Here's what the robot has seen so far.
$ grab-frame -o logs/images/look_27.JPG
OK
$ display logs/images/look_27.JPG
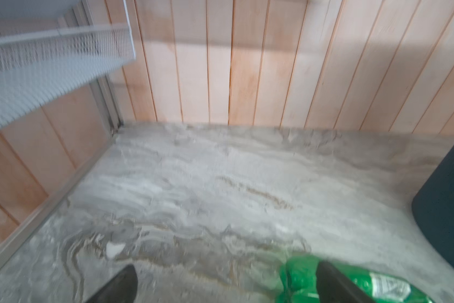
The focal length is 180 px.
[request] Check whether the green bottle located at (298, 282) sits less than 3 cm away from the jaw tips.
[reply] Nope
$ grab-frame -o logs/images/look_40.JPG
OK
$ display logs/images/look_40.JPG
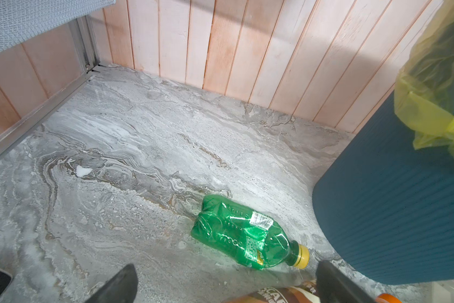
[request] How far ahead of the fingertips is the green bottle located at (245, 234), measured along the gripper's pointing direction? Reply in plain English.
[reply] It's 11.3 cm.
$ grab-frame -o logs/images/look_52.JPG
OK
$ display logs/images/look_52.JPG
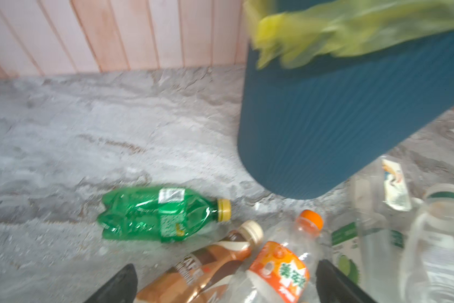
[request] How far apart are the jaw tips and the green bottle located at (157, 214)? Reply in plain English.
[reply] Approximately 15.8 cm.
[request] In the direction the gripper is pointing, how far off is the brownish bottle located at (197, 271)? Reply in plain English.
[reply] About 5.9 cm, forward only.
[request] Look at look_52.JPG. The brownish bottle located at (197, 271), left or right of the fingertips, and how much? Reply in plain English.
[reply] Approximately 2.8 cm left.
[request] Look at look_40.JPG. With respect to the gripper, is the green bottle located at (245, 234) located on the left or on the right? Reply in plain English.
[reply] Hmm, right.
